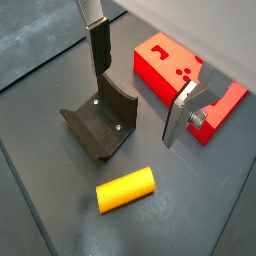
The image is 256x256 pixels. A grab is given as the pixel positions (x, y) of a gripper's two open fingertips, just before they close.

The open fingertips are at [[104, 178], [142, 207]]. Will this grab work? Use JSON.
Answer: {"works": true}

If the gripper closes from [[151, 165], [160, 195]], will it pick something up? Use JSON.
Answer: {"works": false, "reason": "slips"}

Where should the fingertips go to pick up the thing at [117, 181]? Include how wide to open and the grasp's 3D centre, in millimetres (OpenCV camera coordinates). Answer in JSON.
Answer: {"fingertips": [[121, 172], [130, 211]], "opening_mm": 55, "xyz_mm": [1, 85, 280]}

